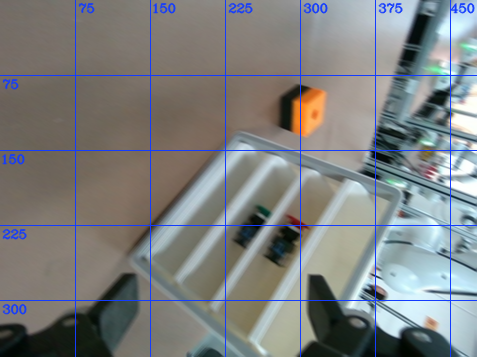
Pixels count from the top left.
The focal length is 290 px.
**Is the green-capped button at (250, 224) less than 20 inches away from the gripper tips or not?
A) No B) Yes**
B) Yes

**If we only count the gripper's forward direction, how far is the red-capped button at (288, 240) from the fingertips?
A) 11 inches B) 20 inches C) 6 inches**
A) 11 inches

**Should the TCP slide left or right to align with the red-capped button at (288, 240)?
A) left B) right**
B) right

